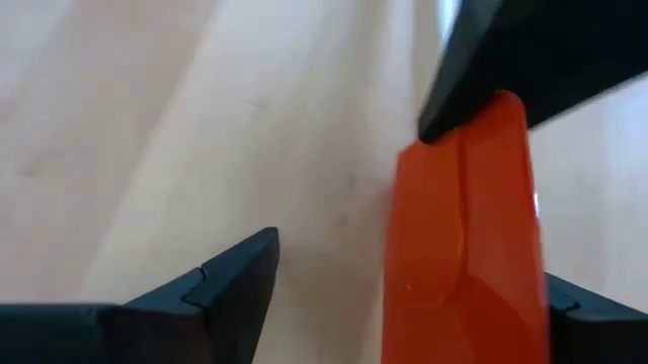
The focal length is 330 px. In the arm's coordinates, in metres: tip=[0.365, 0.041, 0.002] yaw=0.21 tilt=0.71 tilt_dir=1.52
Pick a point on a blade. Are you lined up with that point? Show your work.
Blade: pixel (461, 251)
Spot straight below the gripper: (350, 246)
Offset right in the picture ~ 0.012 m
Offset up in the picture ~ -0.008 m
Picture right, in the arm's axes = (cos(yaw), sin(yaw)) = (cos(0.21), sin(0.21)) = (0.978, 0.208)
Picture up, in the arm's axes = (-sin(yaw), cos(yaw)) = (-0.208, 0.978)
Move = offset right * picture right + offset up * picture up = 0.012 * (0.978, 0.208) + (-0.008) * (-0.208, 0.978) = (0.013, -0.005) m
Target = tip + move = (0.365, 0.041) + (0.013, -0.005) = (0.378, 0.036) m
Distance to move = sqrt(0.013**2 + (-0.005)**2) = 0.014 m
Lined up (within 0.02 m)? 0.014 < 0.02, so yes
